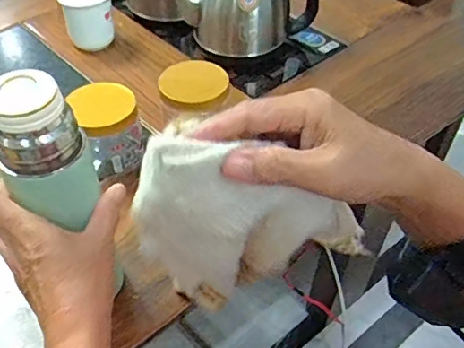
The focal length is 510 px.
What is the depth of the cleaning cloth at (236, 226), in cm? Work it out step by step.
Opposite edges: (131, 216), (355, 216)
Actual size ≈ 16.7 cm
Size in pixels = 355 − 131 = 224 px
Distance = focal length × actual size / size in pixels = 510 × 16.7 / 224 = 38.0 cm
